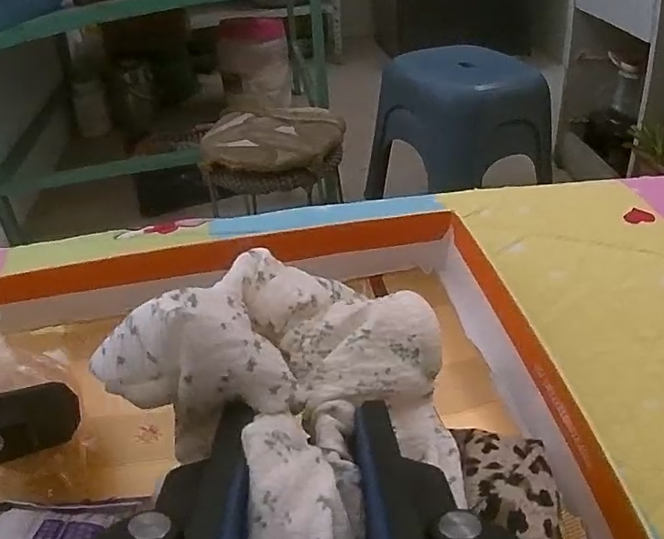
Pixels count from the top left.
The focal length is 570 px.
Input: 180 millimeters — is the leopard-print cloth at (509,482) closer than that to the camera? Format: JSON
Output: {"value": true}
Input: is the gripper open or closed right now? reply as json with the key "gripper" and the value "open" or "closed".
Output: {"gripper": "closed"}
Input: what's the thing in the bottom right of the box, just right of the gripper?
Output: it's a piece of leopard-print fabric.
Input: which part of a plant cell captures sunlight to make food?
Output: the chloroplast
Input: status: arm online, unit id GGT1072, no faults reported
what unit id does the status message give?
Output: the unit id is GGT1072.
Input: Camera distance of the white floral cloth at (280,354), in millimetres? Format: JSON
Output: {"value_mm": 116}
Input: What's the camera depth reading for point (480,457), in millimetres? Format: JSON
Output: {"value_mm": 125}
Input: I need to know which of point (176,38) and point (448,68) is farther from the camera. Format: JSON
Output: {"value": "point (176,38)"}
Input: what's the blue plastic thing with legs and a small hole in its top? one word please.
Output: stool
